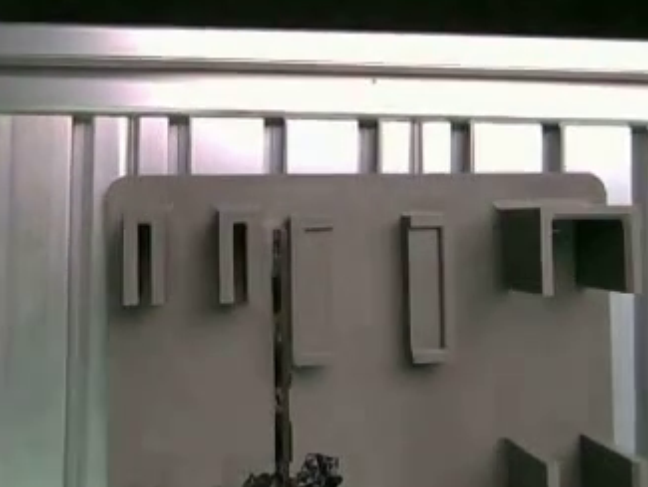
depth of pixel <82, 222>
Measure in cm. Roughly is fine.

31 cm

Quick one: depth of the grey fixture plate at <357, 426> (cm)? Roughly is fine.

33 cm

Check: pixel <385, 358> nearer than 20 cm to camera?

no

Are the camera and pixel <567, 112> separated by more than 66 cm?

no

